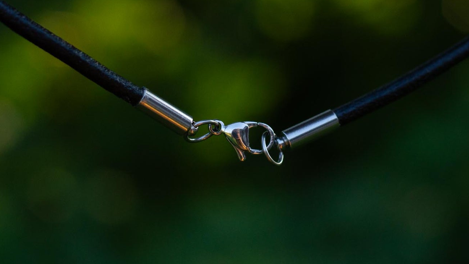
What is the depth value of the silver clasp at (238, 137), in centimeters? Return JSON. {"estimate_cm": 16.4}
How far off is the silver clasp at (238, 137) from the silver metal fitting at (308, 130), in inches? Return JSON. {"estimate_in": 0.5}
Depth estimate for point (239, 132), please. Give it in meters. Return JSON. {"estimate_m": 0.164}
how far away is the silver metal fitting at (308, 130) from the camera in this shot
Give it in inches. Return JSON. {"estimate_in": 6.5}
